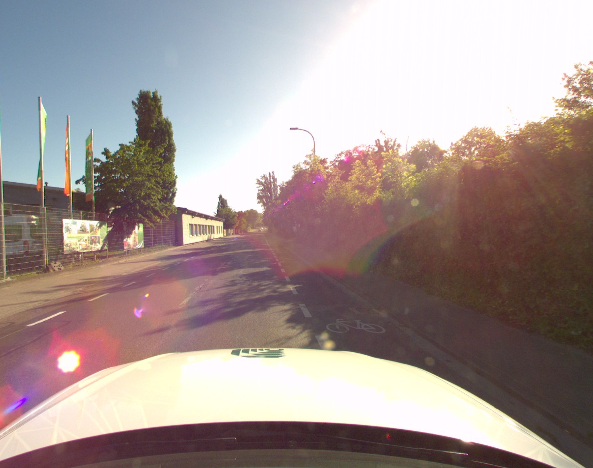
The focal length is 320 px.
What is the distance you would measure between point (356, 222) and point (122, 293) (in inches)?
368

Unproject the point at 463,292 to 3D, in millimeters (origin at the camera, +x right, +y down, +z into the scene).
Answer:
(3219, 1143, 6947)

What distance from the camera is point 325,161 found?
23.9 metres

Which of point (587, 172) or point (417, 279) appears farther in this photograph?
point (417, 279)

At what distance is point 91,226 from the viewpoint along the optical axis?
48.0ft

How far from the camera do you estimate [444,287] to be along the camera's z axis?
7.43m

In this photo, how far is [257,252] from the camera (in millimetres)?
19613

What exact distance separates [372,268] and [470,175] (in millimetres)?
5456

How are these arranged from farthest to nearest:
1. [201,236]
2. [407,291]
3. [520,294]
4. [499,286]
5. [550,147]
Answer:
[201,236]
[407,291]
[499,286]
[520,294]
[550,147]

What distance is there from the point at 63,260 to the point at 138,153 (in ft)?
27.4

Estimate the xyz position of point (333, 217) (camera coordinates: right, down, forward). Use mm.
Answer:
(1862, -897, 17747)

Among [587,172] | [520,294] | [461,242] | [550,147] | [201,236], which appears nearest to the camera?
[587,172]

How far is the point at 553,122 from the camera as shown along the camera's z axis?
16.6 feet

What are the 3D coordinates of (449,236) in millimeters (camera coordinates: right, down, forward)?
(3183, 39, 7445)

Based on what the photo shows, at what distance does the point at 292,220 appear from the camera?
44684 millimetres

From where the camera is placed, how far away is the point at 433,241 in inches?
318

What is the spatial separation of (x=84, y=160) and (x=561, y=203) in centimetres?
1839

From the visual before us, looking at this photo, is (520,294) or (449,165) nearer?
(520,294)

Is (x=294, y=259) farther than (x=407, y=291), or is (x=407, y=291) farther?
(x=294, y=259)

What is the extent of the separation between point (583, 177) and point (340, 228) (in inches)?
484

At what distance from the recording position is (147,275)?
11045mm

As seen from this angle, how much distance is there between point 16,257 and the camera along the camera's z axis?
976 centimetres

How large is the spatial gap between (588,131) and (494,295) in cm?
277
